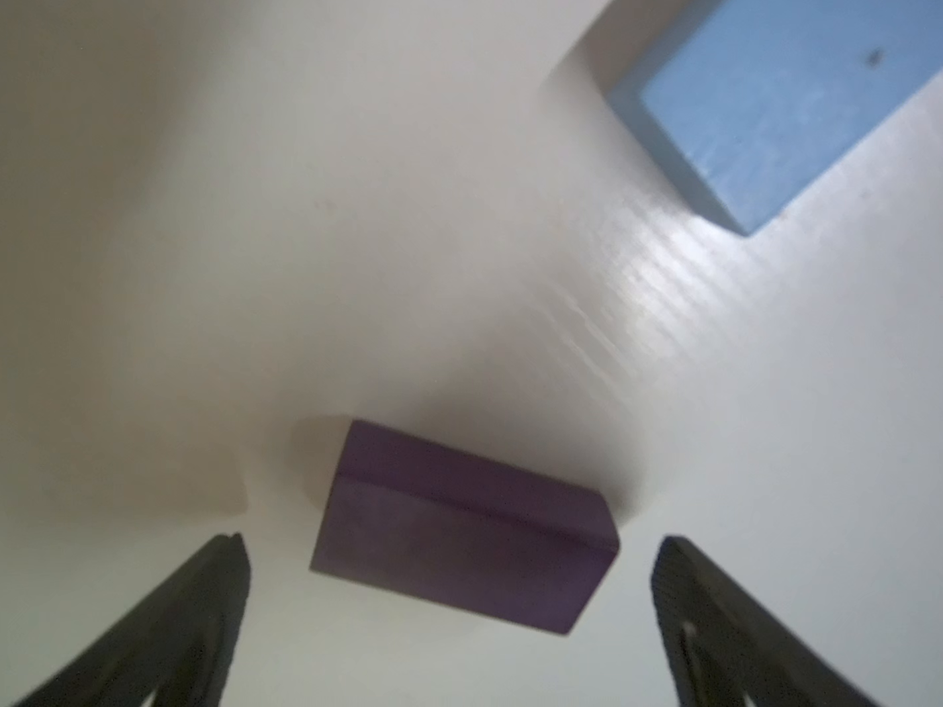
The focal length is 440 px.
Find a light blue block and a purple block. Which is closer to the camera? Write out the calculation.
Light blue block: at (842, 7), depth ≈ 5.6 cm
Purple block: at (445, 526), depth ≈ 8.9 cm
Depths: 5.6 < 8.9
Closer: light blue block
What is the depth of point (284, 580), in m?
0.116
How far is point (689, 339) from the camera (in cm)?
8.8
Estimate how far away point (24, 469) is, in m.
0.103
